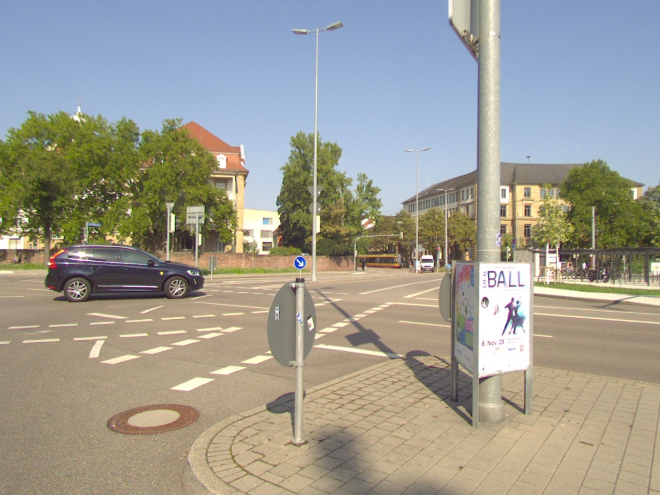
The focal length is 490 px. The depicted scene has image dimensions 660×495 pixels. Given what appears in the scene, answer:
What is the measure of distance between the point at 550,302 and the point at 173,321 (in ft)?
39.6

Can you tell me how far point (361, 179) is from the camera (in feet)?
260

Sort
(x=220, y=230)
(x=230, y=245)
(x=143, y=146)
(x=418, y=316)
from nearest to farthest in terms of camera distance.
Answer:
(x=418, y=316) → (x=143, y=146) → (x=220, y=230) → (x=230, y=245)

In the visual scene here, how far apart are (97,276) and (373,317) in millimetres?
8359

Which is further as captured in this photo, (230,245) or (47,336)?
(230,245)

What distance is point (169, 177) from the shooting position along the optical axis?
5745cm

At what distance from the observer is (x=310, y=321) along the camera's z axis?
1048 cm

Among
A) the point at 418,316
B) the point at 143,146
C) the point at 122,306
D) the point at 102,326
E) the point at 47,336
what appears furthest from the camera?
the point at 143,146

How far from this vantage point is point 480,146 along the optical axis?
3.98 m

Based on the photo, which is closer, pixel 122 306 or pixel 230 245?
pixel 122 306

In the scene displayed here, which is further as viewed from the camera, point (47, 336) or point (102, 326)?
point (102, 326)

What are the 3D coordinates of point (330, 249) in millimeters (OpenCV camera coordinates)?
(111, 342, 73355)

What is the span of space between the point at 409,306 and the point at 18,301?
38.4ft

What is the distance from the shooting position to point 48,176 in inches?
1633

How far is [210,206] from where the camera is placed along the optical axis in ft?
210

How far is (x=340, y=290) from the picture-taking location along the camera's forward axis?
64.9 feet

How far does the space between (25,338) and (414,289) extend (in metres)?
16.2

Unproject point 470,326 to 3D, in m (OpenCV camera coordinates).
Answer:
(2.80, 1.53, 9.80)

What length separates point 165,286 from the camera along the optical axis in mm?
14817

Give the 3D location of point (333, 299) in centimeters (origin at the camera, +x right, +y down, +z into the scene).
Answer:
(11, 160, 1531)

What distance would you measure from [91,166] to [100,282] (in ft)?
161

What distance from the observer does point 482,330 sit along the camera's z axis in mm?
9473

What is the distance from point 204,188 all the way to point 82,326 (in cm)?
6161
